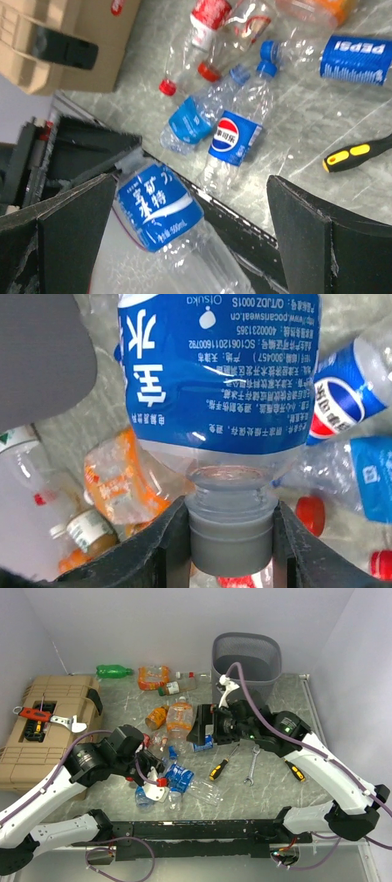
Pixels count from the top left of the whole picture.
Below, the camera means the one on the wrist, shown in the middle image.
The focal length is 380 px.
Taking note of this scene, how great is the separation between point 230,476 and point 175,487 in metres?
0.326

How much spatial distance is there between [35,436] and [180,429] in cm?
63.6

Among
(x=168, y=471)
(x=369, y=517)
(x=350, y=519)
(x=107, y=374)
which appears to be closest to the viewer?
(x=369, y=517)

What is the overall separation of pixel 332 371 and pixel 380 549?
0.600ft

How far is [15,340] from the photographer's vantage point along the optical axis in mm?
454

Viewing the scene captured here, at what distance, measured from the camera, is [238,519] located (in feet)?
0.377

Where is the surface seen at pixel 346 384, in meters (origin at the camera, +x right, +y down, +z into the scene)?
(0.111, -0.042, 0.269)

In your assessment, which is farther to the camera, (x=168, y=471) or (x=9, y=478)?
(x=9, y=478)

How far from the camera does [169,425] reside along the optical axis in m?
0.105

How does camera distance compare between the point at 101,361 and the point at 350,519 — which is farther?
the point at 101,361

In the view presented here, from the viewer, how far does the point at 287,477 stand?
0.349 metres

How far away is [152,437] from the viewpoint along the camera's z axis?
11.0 centimetres

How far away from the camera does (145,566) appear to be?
8.1 centimetres

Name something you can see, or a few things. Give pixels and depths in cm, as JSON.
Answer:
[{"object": "blue label", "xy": [223, 346], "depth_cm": 9.3}]

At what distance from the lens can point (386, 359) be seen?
9.94 inches

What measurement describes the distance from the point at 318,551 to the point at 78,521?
1.838 ft

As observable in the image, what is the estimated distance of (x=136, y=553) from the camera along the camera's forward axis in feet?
0.296

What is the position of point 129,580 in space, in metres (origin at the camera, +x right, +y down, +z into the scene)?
(-0.012, 0.026, 0.071)
